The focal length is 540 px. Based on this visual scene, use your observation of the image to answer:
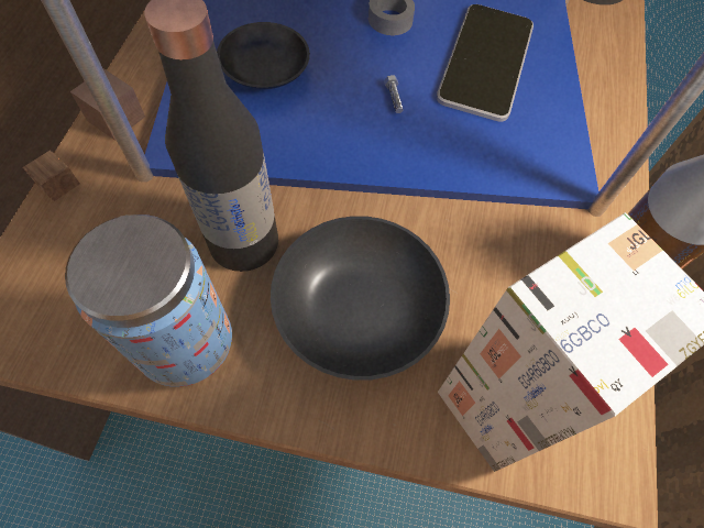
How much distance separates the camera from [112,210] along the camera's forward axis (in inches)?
19.39

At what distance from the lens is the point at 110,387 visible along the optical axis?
42.1 centimetres

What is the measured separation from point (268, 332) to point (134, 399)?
0.109 metres

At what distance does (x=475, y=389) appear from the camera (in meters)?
0.350

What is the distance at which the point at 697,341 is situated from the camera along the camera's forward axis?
240 mm

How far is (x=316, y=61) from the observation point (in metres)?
0.569

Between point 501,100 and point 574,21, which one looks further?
point 574,21

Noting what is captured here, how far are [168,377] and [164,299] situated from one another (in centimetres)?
10.8

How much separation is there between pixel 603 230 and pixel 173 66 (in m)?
0.237

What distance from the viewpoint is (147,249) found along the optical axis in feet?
1.059

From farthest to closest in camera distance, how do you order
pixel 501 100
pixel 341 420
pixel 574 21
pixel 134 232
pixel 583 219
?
1. pixel 574 21
2. pixel 501 100
3. pixel 583 219
4. pixel 341 420
5. pixel 134 232

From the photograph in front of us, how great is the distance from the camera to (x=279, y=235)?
486 mm

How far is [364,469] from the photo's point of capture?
0.413m

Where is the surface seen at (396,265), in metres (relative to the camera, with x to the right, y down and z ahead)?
(0.038, 0.001, 0.463)

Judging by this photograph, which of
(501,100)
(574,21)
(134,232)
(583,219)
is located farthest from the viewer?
(574,21)

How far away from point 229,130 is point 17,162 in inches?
21.48

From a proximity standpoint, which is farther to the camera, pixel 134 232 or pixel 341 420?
pixel 341 420

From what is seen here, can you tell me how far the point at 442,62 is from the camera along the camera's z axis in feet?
1.888

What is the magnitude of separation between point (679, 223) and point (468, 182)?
0.191 m

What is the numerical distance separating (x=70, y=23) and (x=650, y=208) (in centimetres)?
41.0

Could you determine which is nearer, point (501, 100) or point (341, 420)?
point (341, 420)

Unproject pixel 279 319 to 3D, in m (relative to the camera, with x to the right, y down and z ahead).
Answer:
(-0.054, 0.042, 0.415)

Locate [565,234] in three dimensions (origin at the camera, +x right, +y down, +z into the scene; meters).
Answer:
(0.199, -0.027, 0.495)
